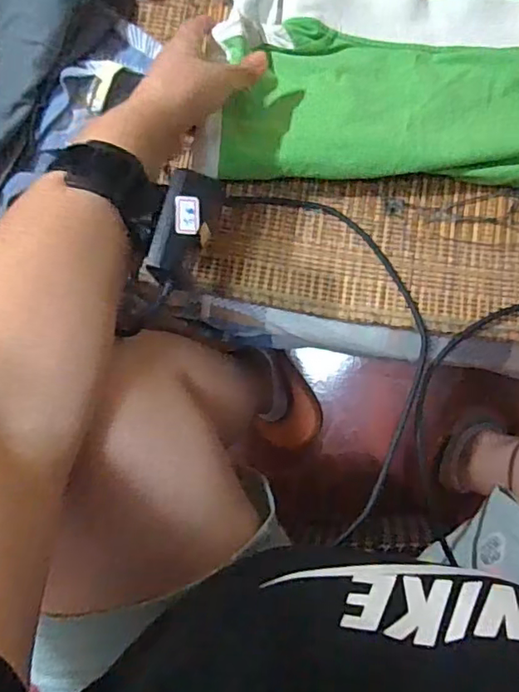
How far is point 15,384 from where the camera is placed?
0.884 feet

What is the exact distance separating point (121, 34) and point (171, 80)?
0.540ft

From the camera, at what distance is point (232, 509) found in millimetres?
406

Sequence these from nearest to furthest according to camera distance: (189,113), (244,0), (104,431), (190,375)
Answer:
(104,431), (189,113), (190,375), (244,0)

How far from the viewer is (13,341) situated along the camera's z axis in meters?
0.27

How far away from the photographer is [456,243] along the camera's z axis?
41.9cm

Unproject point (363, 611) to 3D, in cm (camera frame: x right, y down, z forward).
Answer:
(4.9, 11.9, 25.8)

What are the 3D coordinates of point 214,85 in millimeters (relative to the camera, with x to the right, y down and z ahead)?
(-30, -181, 367)

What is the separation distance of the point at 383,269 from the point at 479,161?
11.1 cm

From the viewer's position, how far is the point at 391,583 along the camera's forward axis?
272 millimetres

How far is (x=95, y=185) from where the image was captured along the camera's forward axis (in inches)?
12.44

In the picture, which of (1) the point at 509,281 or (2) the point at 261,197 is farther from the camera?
(2) the point at 261,197

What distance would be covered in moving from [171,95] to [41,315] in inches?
6.48

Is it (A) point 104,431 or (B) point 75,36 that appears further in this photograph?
(B) point 75,36

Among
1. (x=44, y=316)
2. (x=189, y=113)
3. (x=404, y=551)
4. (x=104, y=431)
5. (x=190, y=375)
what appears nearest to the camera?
(x=44, y=316)

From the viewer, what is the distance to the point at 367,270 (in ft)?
1.40

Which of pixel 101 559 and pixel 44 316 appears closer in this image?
pixel 44 316

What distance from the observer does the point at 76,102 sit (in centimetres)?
43.5

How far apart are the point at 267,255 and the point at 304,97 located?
0.430ft

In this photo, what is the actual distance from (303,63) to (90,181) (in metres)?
0.23

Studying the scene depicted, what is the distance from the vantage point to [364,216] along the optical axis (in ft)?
1.42

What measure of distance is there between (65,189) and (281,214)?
186 millimetres

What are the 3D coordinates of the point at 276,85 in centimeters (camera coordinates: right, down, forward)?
(1.4, -21.6, 43.5)
